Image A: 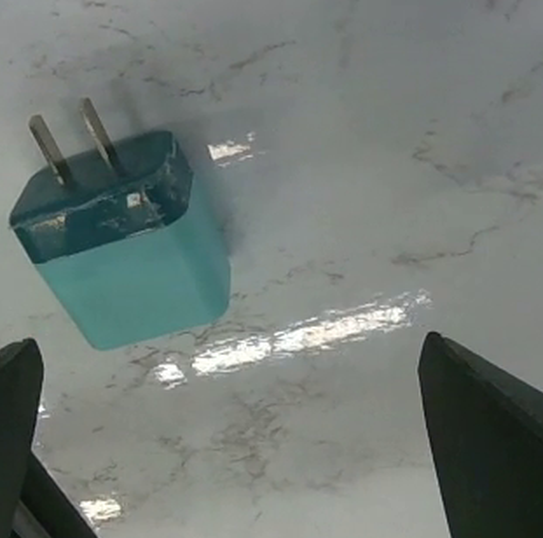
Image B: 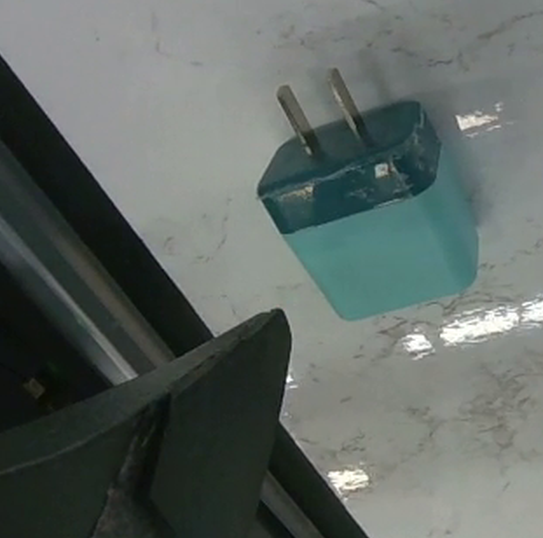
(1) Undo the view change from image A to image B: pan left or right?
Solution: Right.
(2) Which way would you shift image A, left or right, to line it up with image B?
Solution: Right.
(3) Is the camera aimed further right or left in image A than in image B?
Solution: Right.
